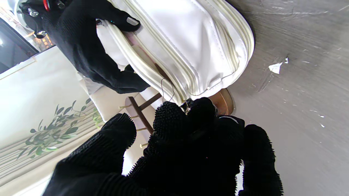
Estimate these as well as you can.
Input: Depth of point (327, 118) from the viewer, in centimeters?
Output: 14.2
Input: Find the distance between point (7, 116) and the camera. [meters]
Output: 0.726
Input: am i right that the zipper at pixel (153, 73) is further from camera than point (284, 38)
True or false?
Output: True
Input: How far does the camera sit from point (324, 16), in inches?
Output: 4.0
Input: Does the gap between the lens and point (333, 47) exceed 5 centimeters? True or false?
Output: True
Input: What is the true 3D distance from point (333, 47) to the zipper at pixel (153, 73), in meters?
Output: 0.156
